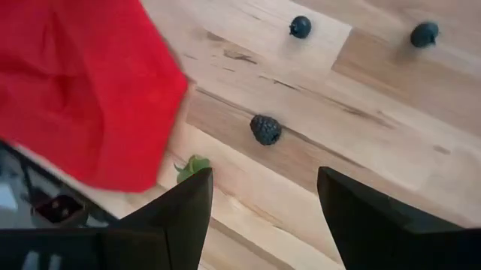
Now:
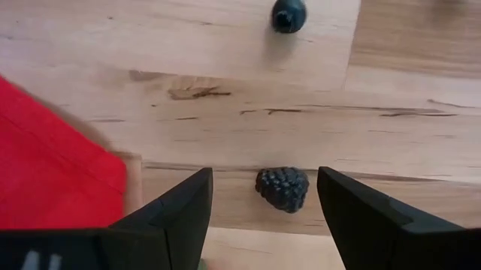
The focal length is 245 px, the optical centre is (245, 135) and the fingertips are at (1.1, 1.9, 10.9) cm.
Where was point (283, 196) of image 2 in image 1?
[259, 129]
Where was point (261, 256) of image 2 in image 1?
[240, 172]
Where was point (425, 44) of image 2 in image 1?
[386, 73]
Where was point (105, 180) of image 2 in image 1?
[174, 87]
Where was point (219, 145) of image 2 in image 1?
[240, 92]
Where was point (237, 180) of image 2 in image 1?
[242, 116]
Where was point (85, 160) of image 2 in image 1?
[169, 72]
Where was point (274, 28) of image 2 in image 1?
[290, 32]
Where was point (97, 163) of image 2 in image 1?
[174, 76]
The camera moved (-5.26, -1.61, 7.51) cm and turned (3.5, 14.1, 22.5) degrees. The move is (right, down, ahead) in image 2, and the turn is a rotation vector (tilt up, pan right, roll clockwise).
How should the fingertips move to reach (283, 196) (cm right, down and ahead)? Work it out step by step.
Match in image 1: (259, 129)
Lens distortion: small
With the camera's turn undone = (259, 129) rotated by (-3.5, -14.1, -22.5) degrees = (199, 151)
Shift in x = 199 - 283 = -84 px
Pixels from centre = 199 - 245 = -46 px
Depth = (focal length * move right - pixels from centre * move ahead) / shift = (245 * (-5.26) - (-46) * 7.51) / (-84) = (-1288.7 - (-345.46)) / (-84) = -943.24 / (-84) = 11.2 cm
Right of the camera = (x - centre x) * depth / focal length = (283 - 245) * 11.2 / 245 = 1.7 cm
Down from the camera = (y - centre y) * depth / focal length = (196 - 135) * 11.2 / 245 = 2.8 cm
From the fingertips = (right, down, depth) - fingertips = (1.7, 2.8, 11.2) - (1.1, 1.9, 10.9) = (0.6, 0.9, 0.3) cm
Would the fingertips close on that exact spot? maybe
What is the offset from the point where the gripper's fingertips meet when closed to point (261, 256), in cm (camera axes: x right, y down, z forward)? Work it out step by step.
Match in image 1: (240, 172)
Lens distortion: small
With the camera's turn undone = (240, 172) rotated by (-3.5, -14.1, -22.5) degrees = (198, 200)
Shift in x = 198 - 261 = -63 px
Pixels from centre = 198 - 245 = -47 px
Depth = (focal length * move right - pixels from centre * move ahead) / shift = (245 * (-5.26) - (-47) * 7.51) / (-63) = (-1288.7 - (-352.97)) / (-63) = -935.73 / (-63) = 14.9 cm
Right of the camera = (x - centre x) * depth / focal length = (261 - 245) * 14.9 / 245 = 1.0 cm
Down from the camera = (y - centre y) * depth / focal length = (256 - 135) * 14.9 / 245 = 7.4 cm
From the fingertips = (right, down, depth) - fingertips = (1.0, 7.4, 14.9) - (1.1, 1.9, 10.9) = (-0.1, 5.5, 4.0) cm
Would the fingertips close on that exact spot? no
